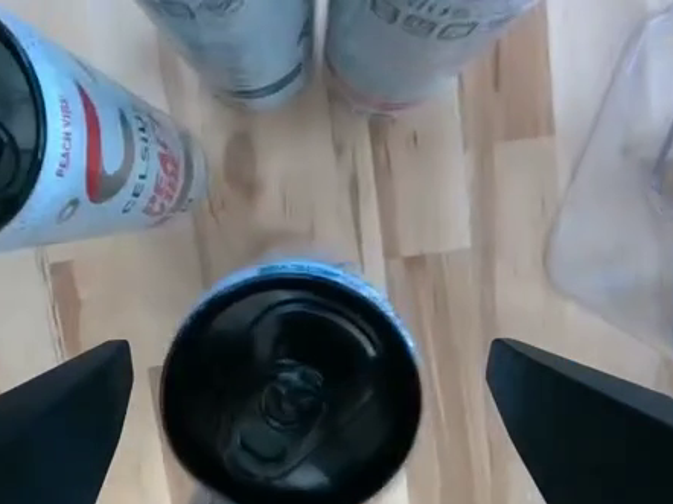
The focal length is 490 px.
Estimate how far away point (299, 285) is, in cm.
9.9
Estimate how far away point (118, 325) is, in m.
0.27
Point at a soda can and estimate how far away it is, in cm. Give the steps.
Location: (293, 408)
Opposite edges: (199, 304), (382, 487)
Size in pixels = √((382 - 199)² + (487 - 304)²) = 259 px
Real size ≈ 5.4 cm
Depth = focal length · real size / size in pixels = 490 · 5.4 / 259 = 10.2 cm
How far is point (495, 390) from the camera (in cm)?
10.5
